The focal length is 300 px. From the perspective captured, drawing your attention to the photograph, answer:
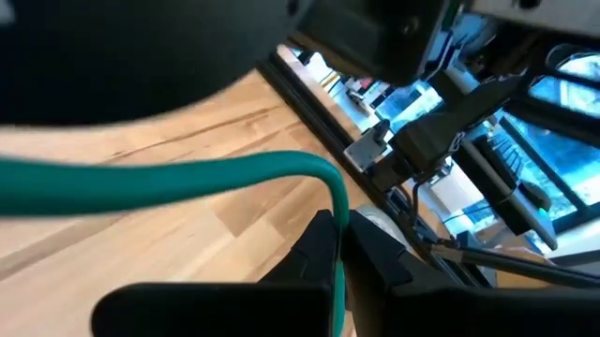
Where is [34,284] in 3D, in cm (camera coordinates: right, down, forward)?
(-17.7, 7.4, 19.8)

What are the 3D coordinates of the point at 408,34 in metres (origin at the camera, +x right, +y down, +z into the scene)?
(0.030, -0.039, 0.085)

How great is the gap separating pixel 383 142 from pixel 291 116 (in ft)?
0.793

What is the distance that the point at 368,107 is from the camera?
11.011 feet

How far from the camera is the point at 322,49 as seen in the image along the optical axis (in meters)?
0.084

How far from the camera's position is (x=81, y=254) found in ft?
0.736

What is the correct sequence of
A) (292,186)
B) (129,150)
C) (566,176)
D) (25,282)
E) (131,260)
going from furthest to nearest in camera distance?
(566,176) > (292,186) > (129,150) > (131,260) > (25,282)

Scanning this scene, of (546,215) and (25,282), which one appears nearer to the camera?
(25,282)

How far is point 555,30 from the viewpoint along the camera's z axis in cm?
8.1

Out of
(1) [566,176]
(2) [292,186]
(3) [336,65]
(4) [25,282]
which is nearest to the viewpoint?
(3) [336,65]

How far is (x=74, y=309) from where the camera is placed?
0.668 feet

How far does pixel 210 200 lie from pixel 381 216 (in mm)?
210

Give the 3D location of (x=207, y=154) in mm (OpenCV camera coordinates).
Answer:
(-114, -20, 363)

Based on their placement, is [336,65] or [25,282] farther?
[25,282]

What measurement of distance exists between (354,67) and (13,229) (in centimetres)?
25.5

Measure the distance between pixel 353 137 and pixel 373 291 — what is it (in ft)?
1.886

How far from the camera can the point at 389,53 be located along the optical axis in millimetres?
90

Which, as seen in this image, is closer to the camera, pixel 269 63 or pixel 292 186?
pixel 292 186

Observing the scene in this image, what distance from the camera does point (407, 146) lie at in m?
0.475

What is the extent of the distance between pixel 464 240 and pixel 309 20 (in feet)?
2.249

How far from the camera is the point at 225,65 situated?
4.0 cm

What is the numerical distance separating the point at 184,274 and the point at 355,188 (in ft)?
1.108

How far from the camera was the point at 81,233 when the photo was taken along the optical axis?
232 millimetres
